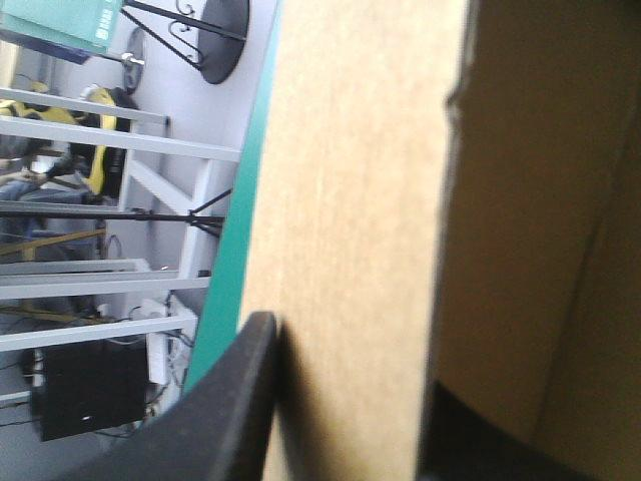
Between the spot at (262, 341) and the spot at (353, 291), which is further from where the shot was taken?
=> Looks like the spot at (262, 341).
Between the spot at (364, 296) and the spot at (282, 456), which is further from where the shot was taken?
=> Looks like the spot at (282, 456).
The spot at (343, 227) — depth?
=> 81 millimetres.
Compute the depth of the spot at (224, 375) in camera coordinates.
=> It's 86 millimetres away.
